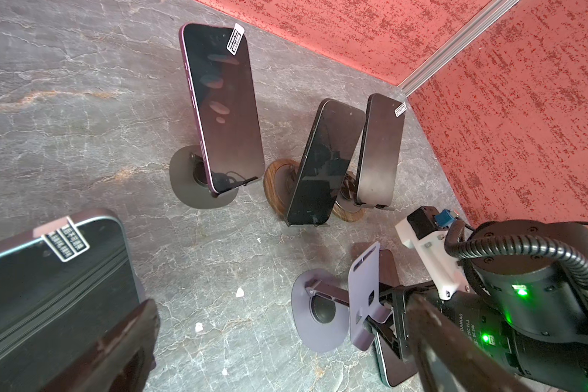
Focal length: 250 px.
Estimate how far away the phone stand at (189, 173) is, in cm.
28.9
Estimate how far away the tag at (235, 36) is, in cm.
25.0
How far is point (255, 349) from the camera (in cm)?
24.8
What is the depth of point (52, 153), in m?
0.238
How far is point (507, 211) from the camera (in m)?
0.589
